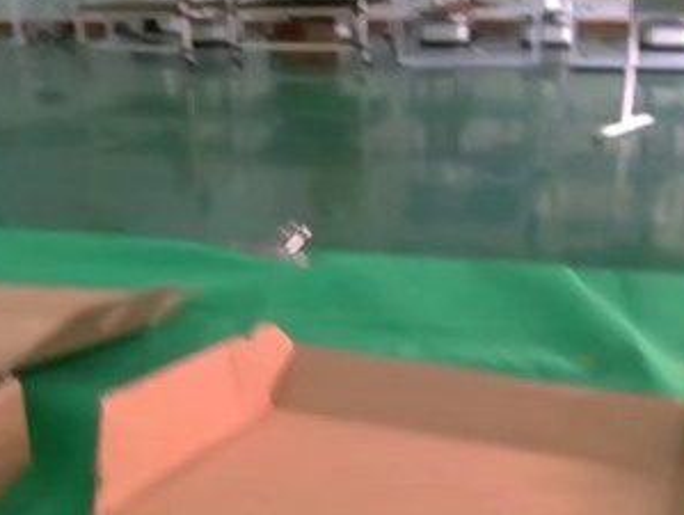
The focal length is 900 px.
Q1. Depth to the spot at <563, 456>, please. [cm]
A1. Around 45.4 cm.

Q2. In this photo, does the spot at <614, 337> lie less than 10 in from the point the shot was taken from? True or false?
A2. False.

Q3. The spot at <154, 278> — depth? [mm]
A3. Around 694 mm.

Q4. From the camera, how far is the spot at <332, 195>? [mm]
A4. Around 2958 mm.

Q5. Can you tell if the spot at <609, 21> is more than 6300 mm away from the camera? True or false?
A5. False.

